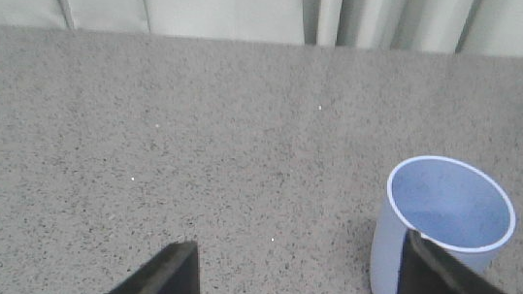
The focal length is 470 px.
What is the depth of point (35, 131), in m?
0.45
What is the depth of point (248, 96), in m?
0.53
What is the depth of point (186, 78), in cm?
53.7
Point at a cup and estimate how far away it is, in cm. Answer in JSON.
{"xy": [439, 196], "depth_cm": 33.8}
